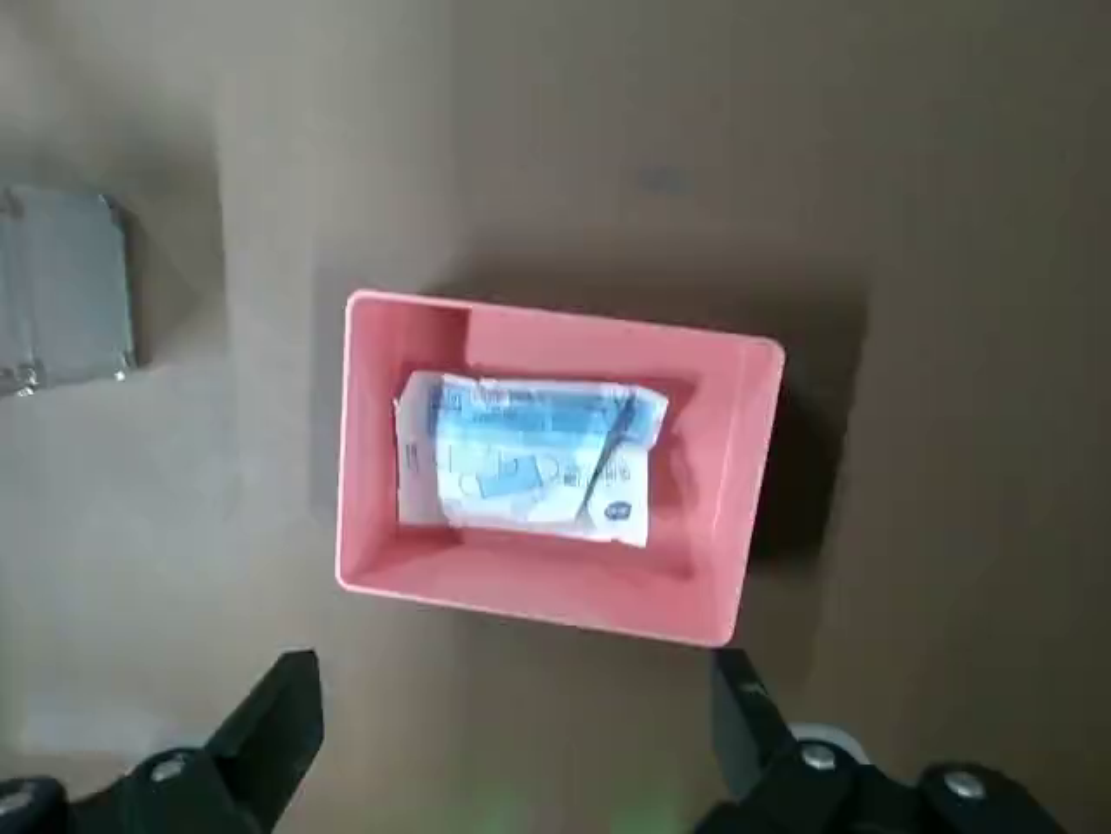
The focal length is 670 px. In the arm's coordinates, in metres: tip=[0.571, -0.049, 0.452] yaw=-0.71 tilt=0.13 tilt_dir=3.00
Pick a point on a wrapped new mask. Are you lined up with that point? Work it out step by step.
Wrapped new mask: at (525, 456)
Spot straight below the gripper: (605, 390)
Offset right in the image ≈ -0.070 m
Offset up in the image ≈ -0.057 m
Image right, in the arm's axes = (cos(yaw), sin(yaw)) = (cos(-0.71), sin(-0.71)) = (0.758, -0.652)
Image up, in the arm's axes = (-sin(yaw), cos(yaw)) = (0.652, 0.758)
Move = offset right · image right + offset up · image up = -0.070 · (0.758, -0.652) + (-0.057) · (0.652, 0.758) = (-0.090, 0.002) m
Goal = tip + move = (0.571, -0.049) + (-0.090, 0.002) = (0.481, -0.047) m
Length of the move = √((-0.090)² + 0.002²) = 0.090 m
Lined up (within 0.02 m)? 0.090 ≥ 0.02, so no
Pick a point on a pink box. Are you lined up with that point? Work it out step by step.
Pink box: at (556, 600)
Spot straight below the gripper: (605, 390)
Offset right in the image ≈ -0.038 m
Offset up in the image ≈ -0.169 m
Image right, in the arm's axes = (cos(yaw), sin(yaw)) = (cos(-0.71), sin(-0.71)) = (0.758, -0.652)
Image up, in the arm's axes = (-sin(yaw), cos(yaw)) = (0.652, 0.758)
Move = offset right · image right + offset up · image up = -0.038 · (0.758, -0.652) + (-0.169) · (0.652, 0.758) = (-0.139, -0.103) m
Goal = tip + move = (0.571, -0.049) + (-0.139, -0.103) = (0.432, -0.152) m
Length of the move = √((-0.139)² + (-0.103)²) = 0.173 m
Lined up (within 0.02 m)? 0.173 ≥ 0.02, so no
